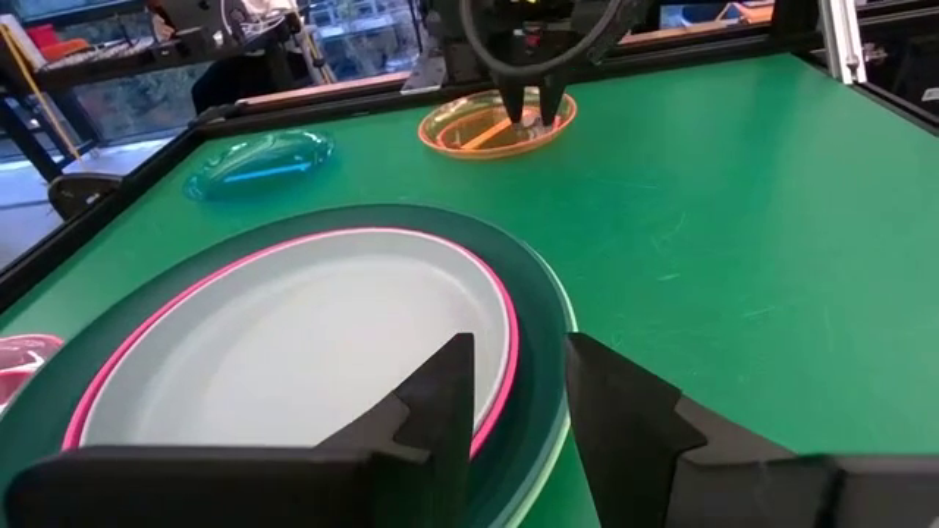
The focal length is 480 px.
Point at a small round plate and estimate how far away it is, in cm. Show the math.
Location: (467, 131)
Edge pixels: (418, 135), (575, 112)
Span in pixels = √((575 - 418)² + (135 - 112)²) = 159 px
Real span ≈ 16.4 cm
Distance = focal length · real span / span in pixels = 480 · 16.4 / 159 = 49.5 cm
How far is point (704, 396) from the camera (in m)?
0.218
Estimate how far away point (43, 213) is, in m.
2.669
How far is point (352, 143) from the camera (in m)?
0.532
